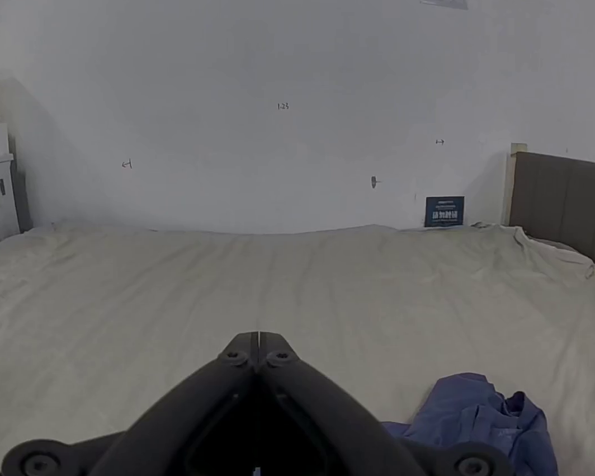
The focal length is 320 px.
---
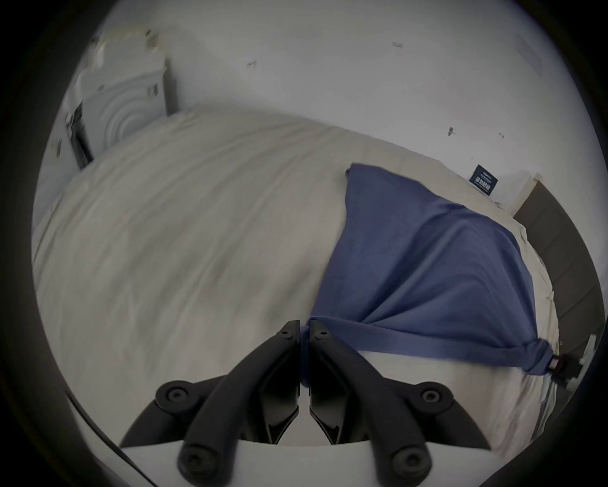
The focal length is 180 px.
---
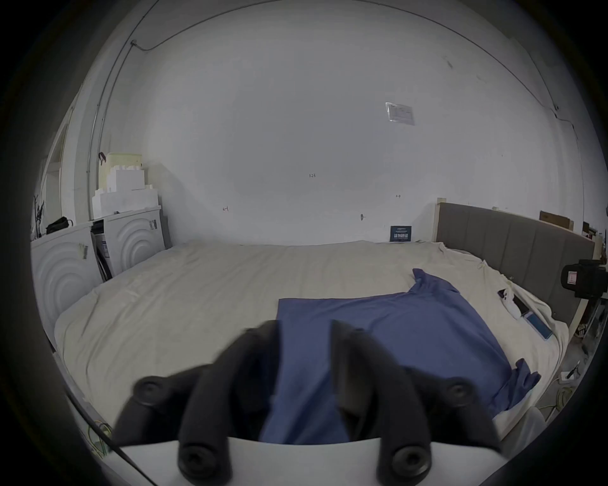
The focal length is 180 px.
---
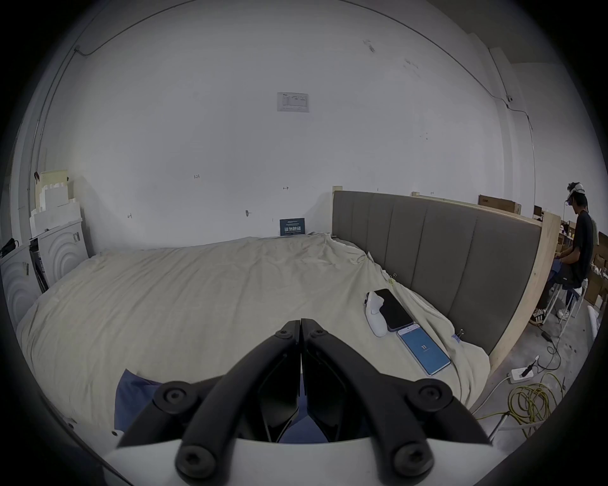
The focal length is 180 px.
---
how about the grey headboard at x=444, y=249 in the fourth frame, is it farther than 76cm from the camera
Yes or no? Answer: No.
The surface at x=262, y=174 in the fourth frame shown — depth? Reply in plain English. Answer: Somewhere near 112.6cm.
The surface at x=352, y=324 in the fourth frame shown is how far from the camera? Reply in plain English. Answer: Somewhere near 41.7cm.
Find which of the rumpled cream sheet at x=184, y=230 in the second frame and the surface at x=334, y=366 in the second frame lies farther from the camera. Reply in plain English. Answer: The rumpled cream sheet at x=184, y=230 in the second frame, it's more distant.
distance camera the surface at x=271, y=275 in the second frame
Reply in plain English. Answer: Approximately 18.3cm.
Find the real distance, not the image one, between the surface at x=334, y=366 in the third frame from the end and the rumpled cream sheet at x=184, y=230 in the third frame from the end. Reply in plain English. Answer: Close to 22.8cm.
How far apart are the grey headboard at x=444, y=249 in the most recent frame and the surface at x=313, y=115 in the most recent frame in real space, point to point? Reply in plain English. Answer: About 119.2cm, straight-line.
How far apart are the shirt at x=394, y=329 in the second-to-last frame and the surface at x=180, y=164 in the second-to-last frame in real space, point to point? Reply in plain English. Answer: It's about 170.4cm.
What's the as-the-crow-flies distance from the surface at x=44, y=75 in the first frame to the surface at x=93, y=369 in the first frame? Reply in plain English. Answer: My estimate is 137.2cm.
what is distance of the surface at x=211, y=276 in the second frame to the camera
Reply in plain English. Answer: 17.0cm from the camera.
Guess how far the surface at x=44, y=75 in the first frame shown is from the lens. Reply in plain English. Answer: The depth is 98.3cm.
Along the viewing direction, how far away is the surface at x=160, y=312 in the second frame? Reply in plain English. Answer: 13.5cm, roughly.
